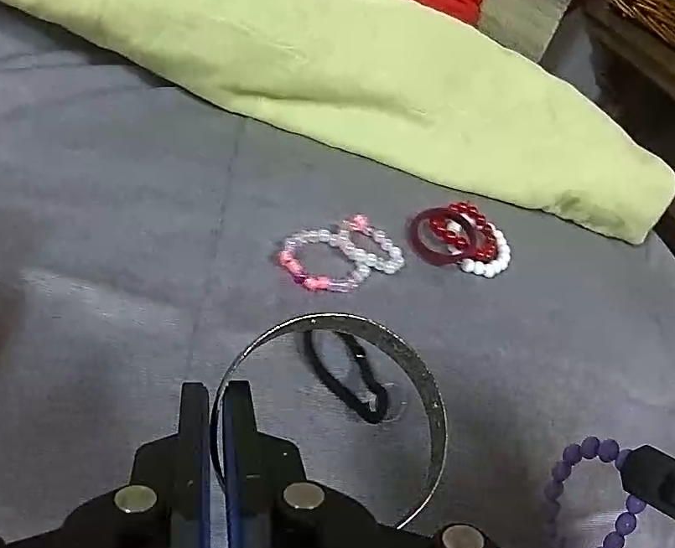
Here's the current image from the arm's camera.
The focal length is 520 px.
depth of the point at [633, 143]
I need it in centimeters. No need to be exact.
about 53 cm
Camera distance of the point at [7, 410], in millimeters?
about 169 mm
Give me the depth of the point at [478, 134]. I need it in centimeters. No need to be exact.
about 46 cm
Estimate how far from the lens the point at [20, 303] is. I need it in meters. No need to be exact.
about 0.20 m
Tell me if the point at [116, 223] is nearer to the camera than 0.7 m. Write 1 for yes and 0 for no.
1
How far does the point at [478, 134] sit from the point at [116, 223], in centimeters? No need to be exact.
about 34 cm
